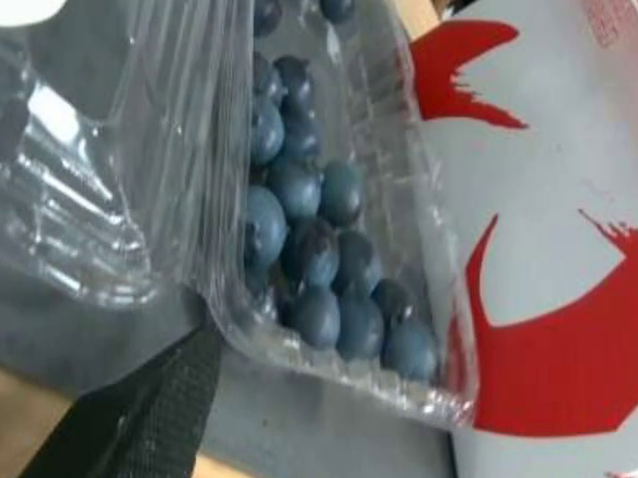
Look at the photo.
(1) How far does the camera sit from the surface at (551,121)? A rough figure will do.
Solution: 30 centimeters
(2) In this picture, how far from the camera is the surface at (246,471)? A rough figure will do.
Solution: 15 centimeters
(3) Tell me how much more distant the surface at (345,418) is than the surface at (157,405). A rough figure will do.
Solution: 11 centimeters
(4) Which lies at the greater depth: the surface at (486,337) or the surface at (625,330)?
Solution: the surface at (486,337)
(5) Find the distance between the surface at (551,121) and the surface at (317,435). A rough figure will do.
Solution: 21 centimeters
